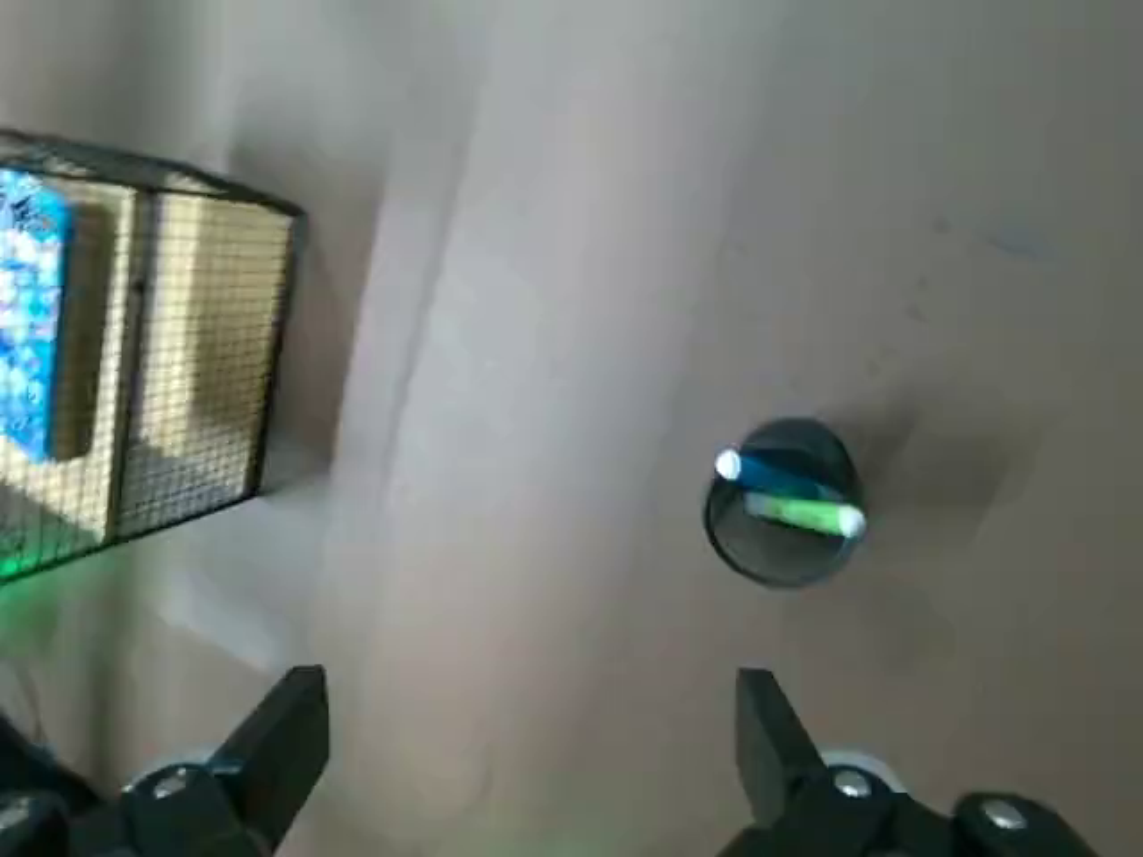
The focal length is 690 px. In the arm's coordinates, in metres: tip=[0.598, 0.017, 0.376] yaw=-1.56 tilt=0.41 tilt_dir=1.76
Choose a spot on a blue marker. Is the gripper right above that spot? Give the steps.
Blue marker: pixel (777, 475)
Going straight down, the gripper lands at: (768, 416)
Gap right in the image: about 0.020 m
Gap up in the image: about -0.018 m
Image right, in the arm's axes = (cos(yaw), sin(yaw)) = (cos(-1.56), sin(-1.56)) = (0.011, -1.000)
Image up, in the arm's axes = (-sin(yaw), cos(yaw)) = (1.000, 0.011)
Move = gap right * image right + gap up * image up = 0.020 * (0.011, -1.000) + (-0.018) * (1.000, 0.011) = (-0.018, -0.020) m
Goal = tip + move = (0.598, 0.017) + (-0.018, -0.020) = (0.580, -0.003) m
Distance to move = sqrt((-0.018)^2 + (-0.020)^2) = 0.027 m
Lined up (within 0.02 m)? 0.027 >= 0.02, so no
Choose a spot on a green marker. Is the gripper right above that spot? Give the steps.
Green marker: pixel (804, 515)
Going straight down, the gripper lands at: (768, 416)
Gap right in the image: about 0.036 m
Gap up in the image: about -0.042 m
Image right, in the arm's axes = (cos(yaw), sin(yaw)) = (cos(-1.56), sin(-1.56)) = (0.011, -1.000)
Image up, in the arm's axes = (-sin(yaw), cos(yaw)) = (1.000, 0.011)
Move = gap right * image right + gap up * image up = 0.036 * (0.011, -1.000) + (-0.042) * (1.000, 0.011) = (-0.042, -0.036) m
Goal = tip + move = (0.598, 0.017) + (-0.042, -0.036) = (0.556, -0.019) m
Distance to move = sqrt((-0.042)^2 + (-0.036)^2) = 0.055 m
Lined up (within 0.02 m)? 0.055 >= 0.02, so no
